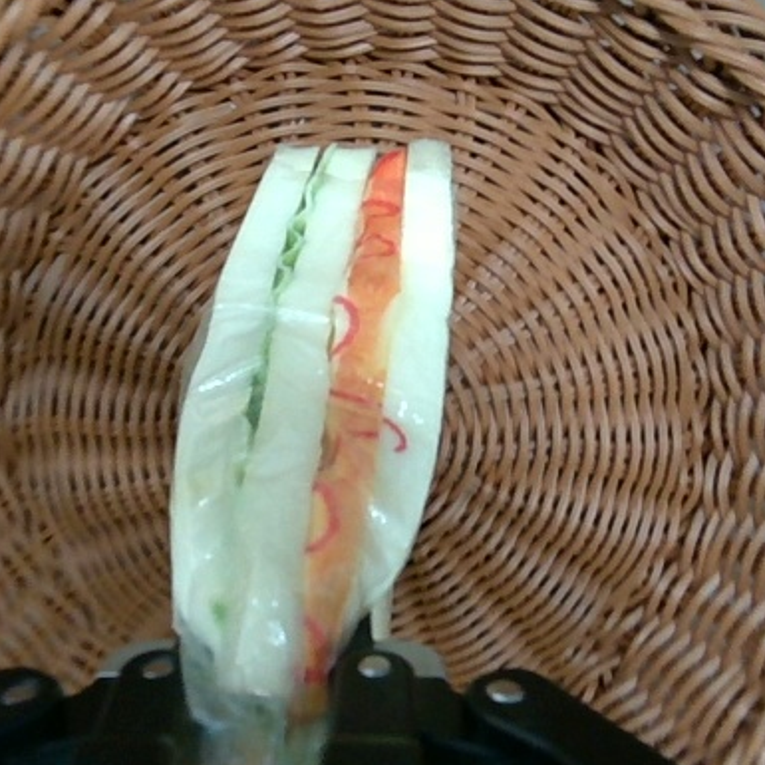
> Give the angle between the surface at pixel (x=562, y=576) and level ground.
approximately 4°
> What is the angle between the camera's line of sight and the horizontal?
approximately 79°
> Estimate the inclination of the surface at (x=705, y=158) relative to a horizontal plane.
approximately 62°
